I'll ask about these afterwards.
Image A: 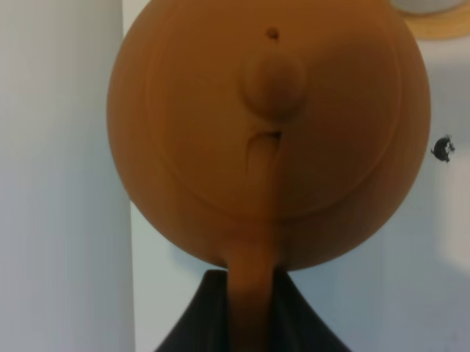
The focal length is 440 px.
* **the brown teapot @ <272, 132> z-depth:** 10.0 cm.
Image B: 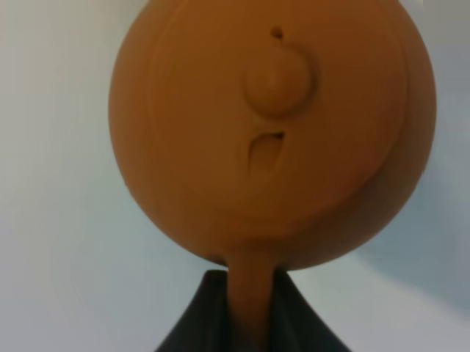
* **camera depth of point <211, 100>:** 9.9 cm.
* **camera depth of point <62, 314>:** 29.5 cm.
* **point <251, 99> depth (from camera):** 9.8 cm.
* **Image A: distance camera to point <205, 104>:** 9.9 cm.
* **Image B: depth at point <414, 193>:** 18.0 cm.
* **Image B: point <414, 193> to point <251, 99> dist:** 10.9 cm.
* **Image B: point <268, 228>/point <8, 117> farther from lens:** Point <8, 117>.
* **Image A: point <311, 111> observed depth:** 10.0 cm.
